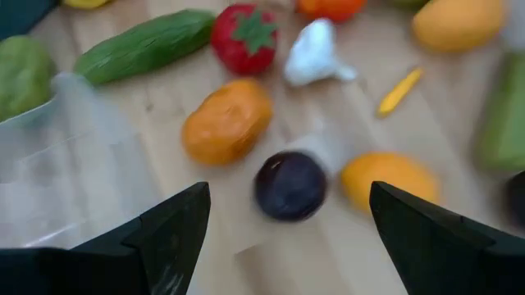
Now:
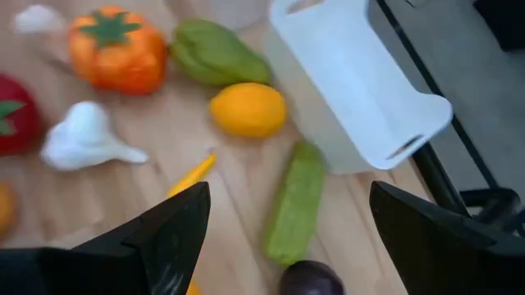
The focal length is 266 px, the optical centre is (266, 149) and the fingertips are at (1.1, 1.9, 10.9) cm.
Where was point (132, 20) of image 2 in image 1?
out of view
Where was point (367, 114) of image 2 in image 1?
out of view
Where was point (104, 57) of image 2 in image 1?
out of view
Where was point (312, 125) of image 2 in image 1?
out of view
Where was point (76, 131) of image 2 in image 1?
[317, 43]
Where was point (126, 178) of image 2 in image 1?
[337, 94]
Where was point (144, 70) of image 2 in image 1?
out of view
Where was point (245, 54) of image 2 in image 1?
out of view
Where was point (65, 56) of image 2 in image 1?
out of view
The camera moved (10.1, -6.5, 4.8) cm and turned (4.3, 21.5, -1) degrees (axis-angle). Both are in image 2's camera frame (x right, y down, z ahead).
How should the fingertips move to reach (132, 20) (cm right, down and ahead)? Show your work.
Match in image 1: out of view, so can't triangulate
Depth ~ 23.0 cm
Right of the camera ~ -11.7 cm
Down from the camera ~ -11.3 cm
Offset = (right, down, depth) - fingertips = (-11.7, -11.3, 23.0) - (1.1, 1.9, 10.9) = (-12.8, -13.2, 12.1) cm
Would closing now pinch that exact spot? no
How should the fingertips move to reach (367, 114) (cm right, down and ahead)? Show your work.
Match in image 1: out of view, so can't triangulate
Depth ~ 34.2 cm
Right of the camera = (x - centre x) * depth / focal length = (367 - 266) * 34.2 / 266 = 13.0 cm
Down from the camera = (y - centre y) * depth / focal length = (114 - 149) * 34.2 / 266 = -4.5 cm
Offset = (right, down, depth) - fingertips = (13.0, -4.5, 34.2) - (1.1, 1.9, 10.9) = (11.9, -6.4, 23.3) cm
Would closing now pinch that exact spot? no
